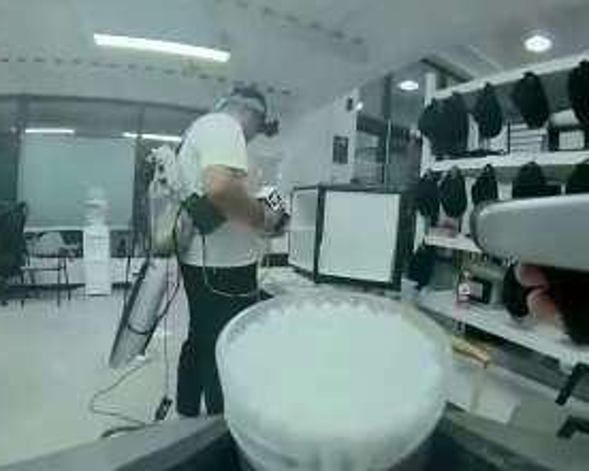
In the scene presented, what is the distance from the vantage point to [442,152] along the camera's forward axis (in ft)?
5.552

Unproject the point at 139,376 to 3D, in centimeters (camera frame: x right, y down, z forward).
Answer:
(-104.1, 91.5, 193.2)

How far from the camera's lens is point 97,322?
2.786 meters

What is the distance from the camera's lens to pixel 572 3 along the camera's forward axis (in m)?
1.479

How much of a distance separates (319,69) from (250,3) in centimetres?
135.2

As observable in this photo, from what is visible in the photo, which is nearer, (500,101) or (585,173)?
(585,173)

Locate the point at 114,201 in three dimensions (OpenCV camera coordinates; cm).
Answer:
(-246.5, -48.9, 416.8)

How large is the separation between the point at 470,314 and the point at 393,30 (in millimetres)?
2616

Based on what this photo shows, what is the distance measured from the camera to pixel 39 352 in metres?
2.060

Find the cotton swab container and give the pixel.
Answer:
(331, 391)

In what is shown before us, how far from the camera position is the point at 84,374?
1863 millimetres

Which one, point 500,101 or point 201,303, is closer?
point 201,303

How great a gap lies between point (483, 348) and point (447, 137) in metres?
1.468

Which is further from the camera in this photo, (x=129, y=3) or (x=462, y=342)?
(x=129, y=3)

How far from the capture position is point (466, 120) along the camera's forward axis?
1.533 metres

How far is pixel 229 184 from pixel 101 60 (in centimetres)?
389.0

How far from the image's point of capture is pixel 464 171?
1.556 m

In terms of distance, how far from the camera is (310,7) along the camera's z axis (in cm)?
249.2
